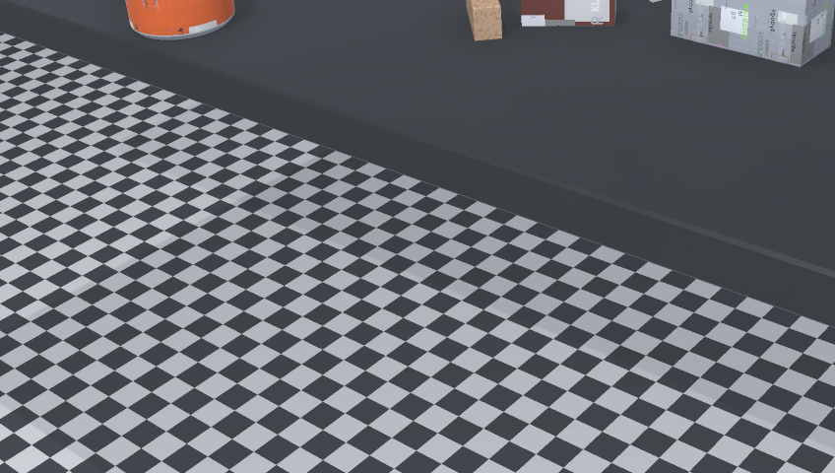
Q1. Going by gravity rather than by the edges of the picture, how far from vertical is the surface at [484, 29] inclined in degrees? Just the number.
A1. 0

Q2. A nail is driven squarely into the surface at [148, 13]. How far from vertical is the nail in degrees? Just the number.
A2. 90

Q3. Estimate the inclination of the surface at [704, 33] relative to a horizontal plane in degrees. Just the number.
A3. 90

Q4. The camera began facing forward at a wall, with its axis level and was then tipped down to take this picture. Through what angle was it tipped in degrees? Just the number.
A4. 31

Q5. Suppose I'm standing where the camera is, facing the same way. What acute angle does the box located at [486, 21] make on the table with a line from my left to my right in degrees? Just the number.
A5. 87

